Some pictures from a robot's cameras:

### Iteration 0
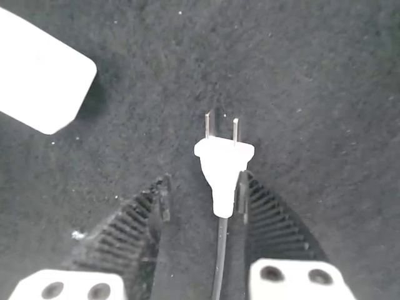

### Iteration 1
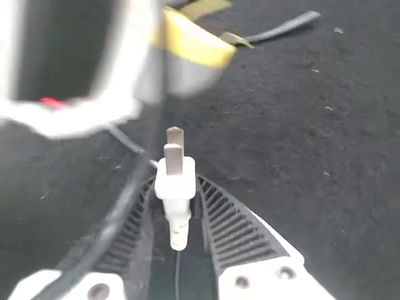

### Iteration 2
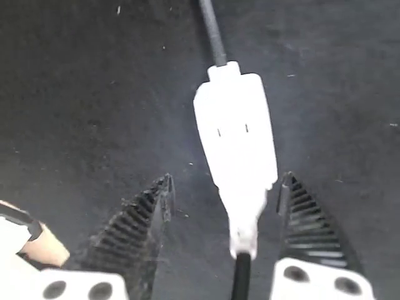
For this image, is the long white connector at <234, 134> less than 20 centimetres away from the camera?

yes

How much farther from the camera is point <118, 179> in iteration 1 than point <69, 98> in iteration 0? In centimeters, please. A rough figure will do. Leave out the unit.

7

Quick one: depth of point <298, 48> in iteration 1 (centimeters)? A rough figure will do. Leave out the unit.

21

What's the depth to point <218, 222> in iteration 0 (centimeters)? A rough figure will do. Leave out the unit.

15

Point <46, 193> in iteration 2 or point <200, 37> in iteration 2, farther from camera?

point <46, 193> in iteration 2

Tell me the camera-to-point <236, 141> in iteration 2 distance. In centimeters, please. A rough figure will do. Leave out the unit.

12

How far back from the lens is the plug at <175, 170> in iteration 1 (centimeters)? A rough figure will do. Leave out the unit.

11

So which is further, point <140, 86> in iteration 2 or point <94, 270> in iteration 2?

point <140, 86> in iteration 2

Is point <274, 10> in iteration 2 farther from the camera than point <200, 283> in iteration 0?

no

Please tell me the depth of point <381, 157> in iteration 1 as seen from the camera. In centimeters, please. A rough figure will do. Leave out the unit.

19

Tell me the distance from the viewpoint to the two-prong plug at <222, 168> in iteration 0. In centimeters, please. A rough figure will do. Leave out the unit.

11

